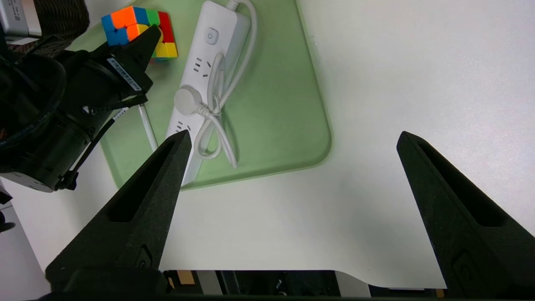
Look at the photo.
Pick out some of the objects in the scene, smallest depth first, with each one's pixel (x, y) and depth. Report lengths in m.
white power strip: [219, 29], 0.298 m
green tray: [275, 119], 0.331 m
white stick: [143, 115], 0.409 m

